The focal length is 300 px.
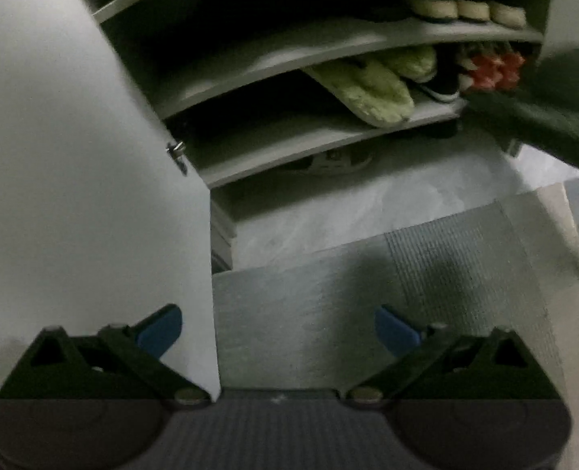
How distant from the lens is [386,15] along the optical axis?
1.261 feet

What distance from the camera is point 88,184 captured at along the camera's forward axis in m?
0.245

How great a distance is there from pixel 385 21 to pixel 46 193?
1.725ft

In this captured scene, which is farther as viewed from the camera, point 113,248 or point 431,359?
point 113,248

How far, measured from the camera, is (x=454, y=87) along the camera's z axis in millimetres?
495

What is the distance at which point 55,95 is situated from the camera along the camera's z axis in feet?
0.646

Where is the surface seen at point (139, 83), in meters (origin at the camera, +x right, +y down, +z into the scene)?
(-0.223, -0.229, 0.372)

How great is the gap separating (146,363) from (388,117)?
52.7cm

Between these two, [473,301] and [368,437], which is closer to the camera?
[368,437]

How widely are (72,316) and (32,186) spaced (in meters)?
0.114

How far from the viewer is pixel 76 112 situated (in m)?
0.229

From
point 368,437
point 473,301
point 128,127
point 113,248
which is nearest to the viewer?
point 368,437

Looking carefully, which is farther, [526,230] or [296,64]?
[526,230]

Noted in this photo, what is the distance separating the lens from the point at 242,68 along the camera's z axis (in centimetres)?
39.4

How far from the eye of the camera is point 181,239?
1.379 ft

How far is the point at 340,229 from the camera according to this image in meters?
0.654

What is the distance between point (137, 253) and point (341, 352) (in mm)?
391

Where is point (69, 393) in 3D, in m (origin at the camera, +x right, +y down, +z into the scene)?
(-0.050, 0.036, 0.048)

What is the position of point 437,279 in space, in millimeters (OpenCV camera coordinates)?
(294, 87, 543)

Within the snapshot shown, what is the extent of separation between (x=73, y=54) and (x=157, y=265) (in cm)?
27.6

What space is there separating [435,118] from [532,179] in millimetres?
364

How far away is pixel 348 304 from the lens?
56.4cm

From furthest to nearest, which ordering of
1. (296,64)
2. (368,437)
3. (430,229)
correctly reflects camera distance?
(430,229)
(296,64)
(368,437)
